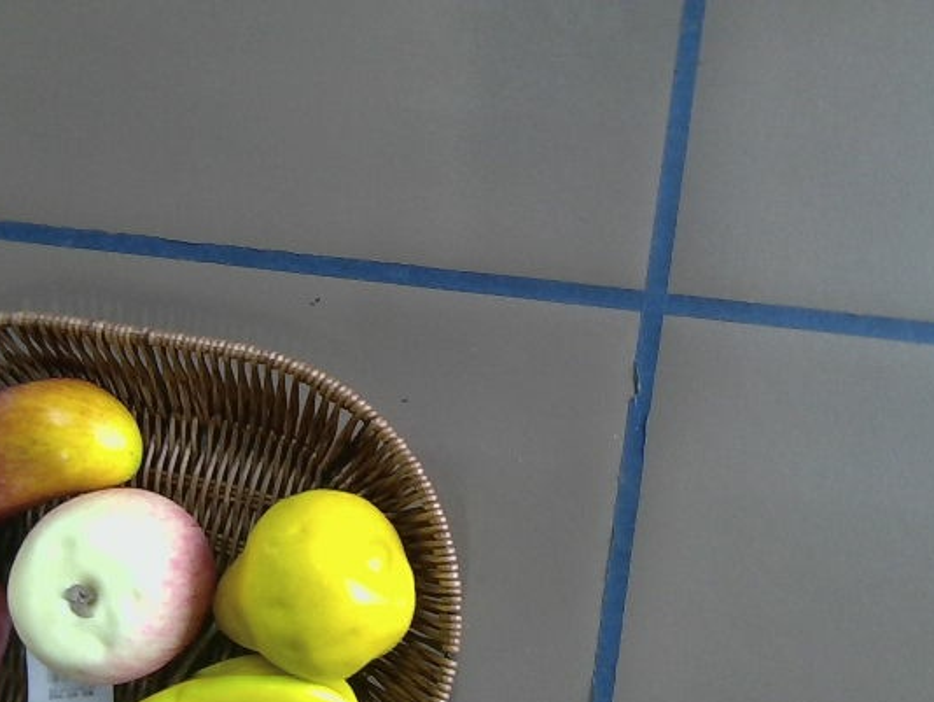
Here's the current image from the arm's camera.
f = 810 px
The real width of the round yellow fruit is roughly 2.9 inches.
